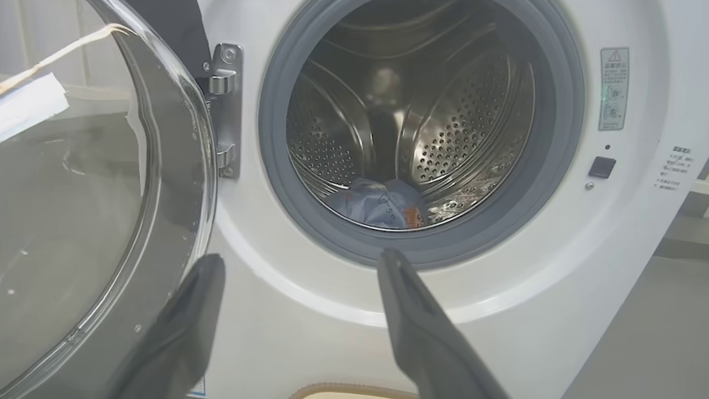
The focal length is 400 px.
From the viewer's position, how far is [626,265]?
464 millimetres

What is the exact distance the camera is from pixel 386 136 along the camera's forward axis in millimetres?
745

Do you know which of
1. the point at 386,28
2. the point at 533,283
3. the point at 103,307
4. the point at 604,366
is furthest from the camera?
the point at 604,366

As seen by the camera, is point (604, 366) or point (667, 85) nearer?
point (667, 85)

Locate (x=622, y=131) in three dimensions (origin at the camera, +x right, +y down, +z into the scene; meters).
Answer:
(0.264, -0.067, 0.411)

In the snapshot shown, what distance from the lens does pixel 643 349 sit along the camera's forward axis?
880 millimetres

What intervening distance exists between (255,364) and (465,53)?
0.587m

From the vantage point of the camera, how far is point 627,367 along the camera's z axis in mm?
813

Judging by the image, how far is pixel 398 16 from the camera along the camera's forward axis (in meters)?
0.635

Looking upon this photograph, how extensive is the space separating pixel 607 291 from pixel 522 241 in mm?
115

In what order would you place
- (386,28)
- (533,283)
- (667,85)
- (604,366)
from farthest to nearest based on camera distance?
(604,366)
(386,28)
(533,283)
(667,85)

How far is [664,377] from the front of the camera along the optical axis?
807 mm

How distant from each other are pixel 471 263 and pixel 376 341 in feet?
0.503

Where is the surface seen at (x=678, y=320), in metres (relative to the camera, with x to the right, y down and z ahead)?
(0.767, 0.286, 0.997)

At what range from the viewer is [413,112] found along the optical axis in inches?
28.42

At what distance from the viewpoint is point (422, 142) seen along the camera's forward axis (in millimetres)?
743

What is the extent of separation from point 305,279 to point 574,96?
0.344 metres

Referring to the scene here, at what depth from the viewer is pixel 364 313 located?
1.647ft

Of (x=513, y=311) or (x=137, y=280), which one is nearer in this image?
(x=137, y=280)

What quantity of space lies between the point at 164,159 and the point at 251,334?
31.0 centimetres

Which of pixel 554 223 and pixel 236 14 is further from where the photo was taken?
pixel 554 223

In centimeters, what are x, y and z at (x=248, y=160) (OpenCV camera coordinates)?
(-11.2, -4.0, 40.8)

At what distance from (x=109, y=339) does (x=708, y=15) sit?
0.559 metres
